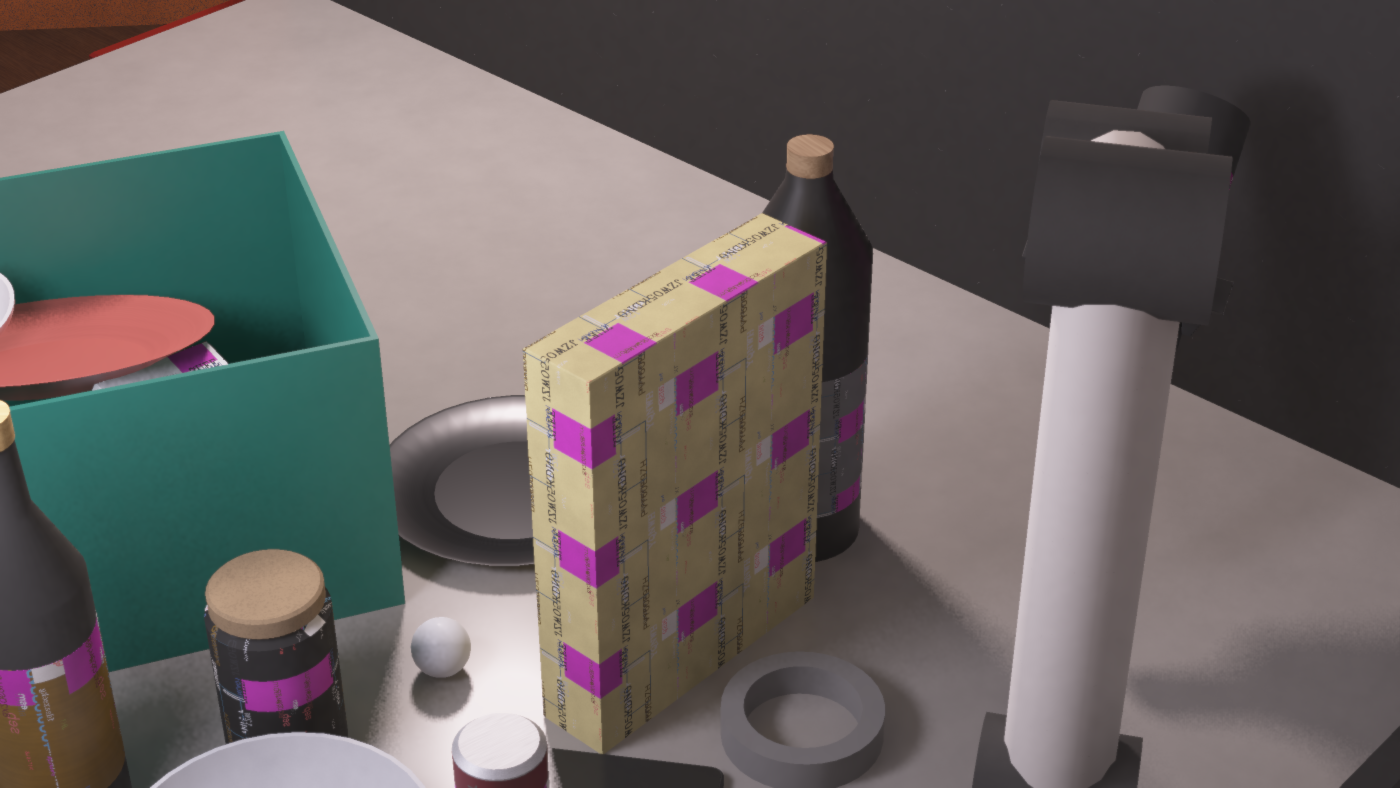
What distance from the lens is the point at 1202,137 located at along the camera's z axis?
1.173 metres

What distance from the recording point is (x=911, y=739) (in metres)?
1.413

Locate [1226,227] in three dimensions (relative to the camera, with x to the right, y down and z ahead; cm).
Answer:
(39.3, -12.4, 164.1)

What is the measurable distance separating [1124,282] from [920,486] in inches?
24.74

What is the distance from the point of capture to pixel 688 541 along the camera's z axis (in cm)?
137.9

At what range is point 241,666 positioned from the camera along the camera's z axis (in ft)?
4.338

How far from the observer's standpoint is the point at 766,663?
1.437 m

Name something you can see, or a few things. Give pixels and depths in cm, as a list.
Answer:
- ball [440, 647]: 143.7 cm

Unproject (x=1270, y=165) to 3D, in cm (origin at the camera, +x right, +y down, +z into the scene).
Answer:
(41.3, -16.5, 159.0)

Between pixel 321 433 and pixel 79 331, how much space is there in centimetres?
26.0

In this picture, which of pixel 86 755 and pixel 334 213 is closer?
pixel 86 755

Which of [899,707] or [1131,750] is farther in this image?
[899,707]

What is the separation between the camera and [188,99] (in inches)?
84.68

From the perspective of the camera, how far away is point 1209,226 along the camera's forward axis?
1002 millimetres

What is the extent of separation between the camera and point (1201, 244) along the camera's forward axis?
3.287 ft

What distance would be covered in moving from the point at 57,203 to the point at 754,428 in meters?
0.565

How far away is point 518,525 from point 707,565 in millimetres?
229

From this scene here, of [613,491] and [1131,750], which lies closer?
[1131,750]
